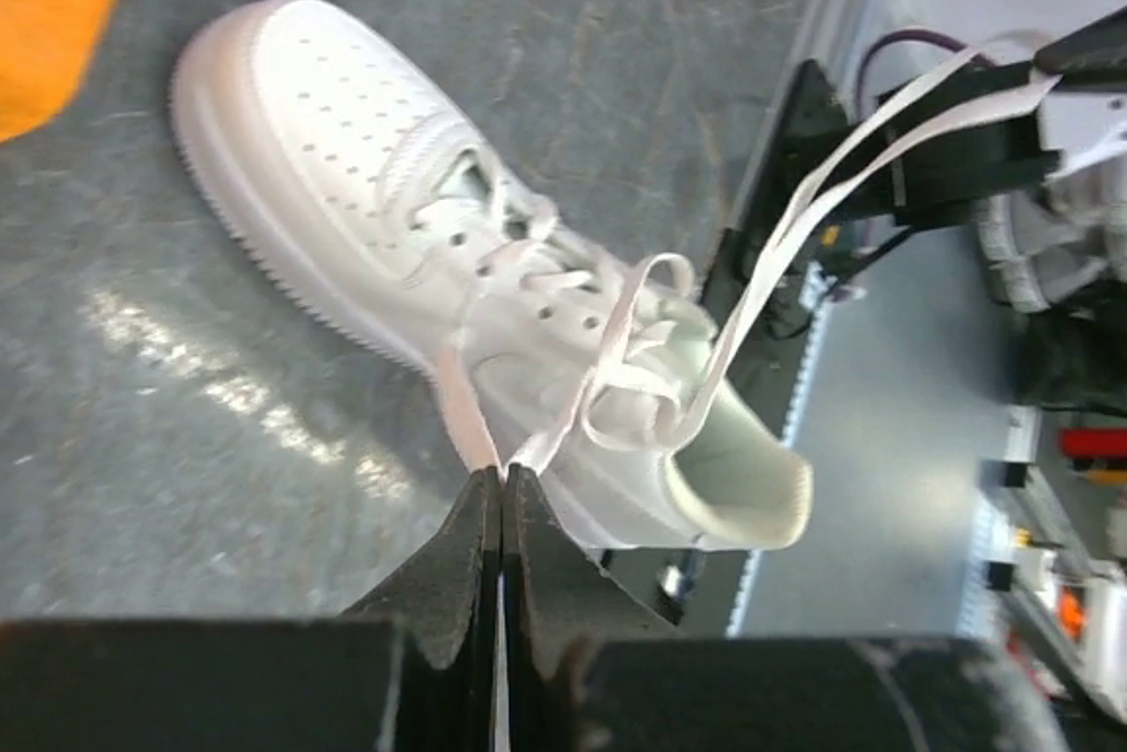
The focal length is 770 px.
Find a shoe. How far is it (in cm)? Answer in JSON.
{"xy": [347, 173], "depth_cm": 24.6}
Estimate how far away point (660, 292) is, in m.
0.28
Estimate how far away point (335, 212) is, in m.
0.25
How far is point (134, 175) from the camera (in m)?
0.26
